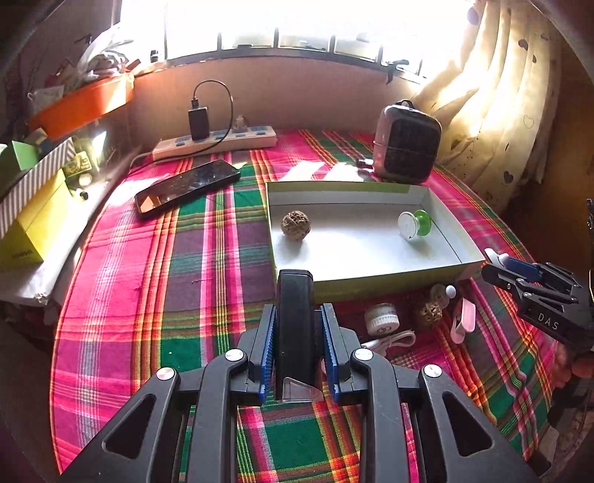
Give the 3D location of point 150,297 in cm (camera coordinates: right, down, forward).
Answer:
(-13.7, 4.2, 17.9)

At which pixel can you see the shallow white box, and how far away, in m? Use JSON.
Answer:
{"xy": [371, 284], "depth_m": 0.179}

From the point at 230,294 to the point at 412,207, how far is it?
0.274 metres

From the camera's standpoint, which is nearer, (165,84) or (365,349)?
(365,349)

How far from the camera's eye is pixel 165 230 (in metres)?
0.239

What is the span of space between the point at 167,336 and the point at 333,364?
149 millimetres

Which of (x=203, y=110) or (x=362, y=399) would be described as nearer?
(x=362, y=399)

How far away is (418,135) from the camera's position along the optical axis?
29.3 centimetres

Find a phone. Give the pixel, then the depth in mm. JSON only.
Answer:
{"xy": [188, 186], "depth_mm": 285}

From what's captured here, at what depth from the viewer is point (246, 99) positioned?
0.455 m

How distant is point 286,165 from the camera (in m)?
0.362

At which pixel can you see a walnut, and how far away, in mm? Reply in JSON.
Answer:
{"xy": [295, 225], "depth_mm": 222}

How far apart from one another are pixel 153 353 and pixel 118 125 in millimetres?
522

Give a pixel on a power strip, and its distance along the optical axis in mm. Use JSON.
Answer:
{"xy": [215, 143], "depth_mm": 376}

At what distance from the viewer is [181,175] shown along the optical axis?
1.004ft

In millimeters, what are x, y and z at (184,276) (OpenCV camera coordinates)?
(-107, 23, 199)

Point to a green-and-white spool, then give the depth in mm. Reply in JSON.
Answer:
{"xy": [414, 225], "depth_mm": 235}

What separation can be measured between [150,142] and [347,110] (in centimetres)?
52.8

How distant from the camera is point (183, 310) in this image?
17.6 cm

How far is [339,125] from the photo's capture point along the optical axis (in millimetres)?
539

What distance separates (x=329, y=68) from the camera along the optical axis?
1.395 feet
